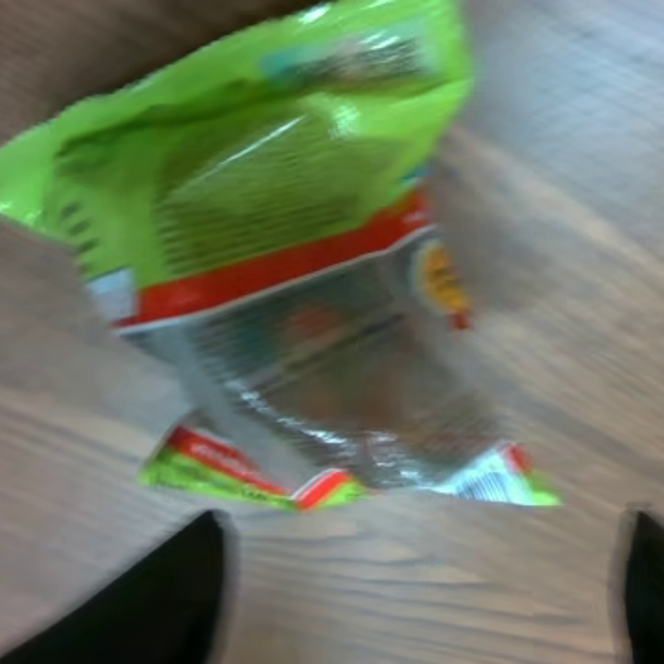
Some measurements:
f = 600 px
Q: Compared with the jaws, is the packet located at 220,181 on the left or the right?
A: left
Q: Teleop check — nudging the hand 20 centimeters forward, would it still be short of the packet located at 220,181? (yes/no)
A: no
